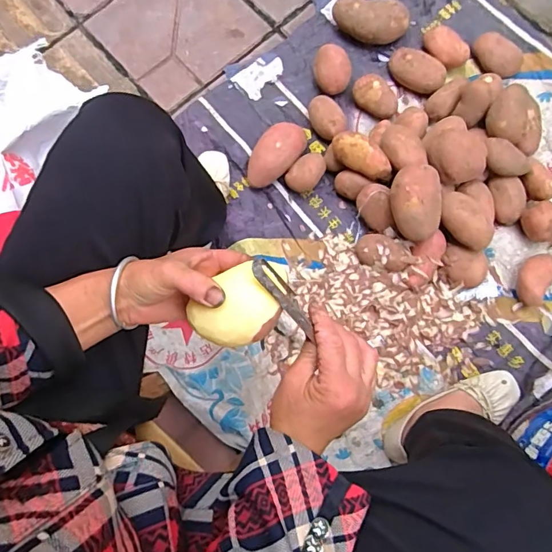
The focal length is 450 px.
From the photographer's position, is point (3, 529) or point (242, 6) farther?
point (242, 6)

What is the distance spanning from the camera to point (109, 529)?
0.836 ft

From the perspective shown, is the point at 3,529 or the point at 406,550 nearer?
the point at 3,529

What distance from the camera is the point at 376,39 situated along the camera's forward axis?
2.930 feet

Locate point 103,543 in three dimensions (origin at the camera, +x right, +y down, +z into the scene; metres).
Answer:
(-0.092, 0.143, 0.241)

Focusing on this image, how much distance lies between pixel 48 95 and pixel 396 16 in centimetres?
66.5

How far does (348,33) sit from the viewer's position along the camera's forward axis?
897 mm

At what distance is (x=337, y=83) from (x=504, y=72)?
32.5 centimetres

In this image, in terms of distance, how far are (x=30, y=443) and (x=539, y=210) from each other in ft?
2.69

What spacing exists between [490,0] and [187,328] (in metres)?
0.89

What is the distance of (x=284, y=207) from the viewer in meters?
0.87

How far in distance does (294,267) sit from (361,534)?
0.53 m

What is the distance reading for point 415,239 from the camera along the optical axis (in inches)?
30.11

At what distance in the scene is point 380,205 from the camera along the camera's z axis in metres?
0.79

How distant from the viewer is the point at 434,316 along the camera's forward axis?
804 mm

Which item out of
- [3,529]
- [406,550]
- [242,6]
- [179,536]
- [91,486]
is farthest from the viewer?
[242,6]

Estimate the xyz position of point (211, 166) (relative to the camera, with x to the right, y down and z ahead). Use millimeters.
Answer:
(-124, -211, 867)

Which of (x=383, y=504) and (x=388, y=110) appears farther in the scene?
(x=388, y=110)

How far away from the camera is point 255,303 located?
375 mm

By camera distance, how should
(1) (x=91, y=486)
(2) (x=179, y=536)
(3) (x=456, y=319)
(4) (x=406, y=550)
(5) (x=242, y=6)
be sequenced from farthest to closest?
(5) (x=242, y=6)
(3) (x=456, y=319)
(2) (x=179, y=536)
(4) (x=406, y=550)
(1) (x=91, y=486)

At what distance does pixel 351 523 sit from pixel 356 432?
1.422ft

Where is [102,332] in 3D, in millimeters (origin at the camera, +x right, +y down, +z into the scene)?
(-159, 51, 412)

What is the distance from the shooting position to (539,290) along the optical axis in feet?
2.51
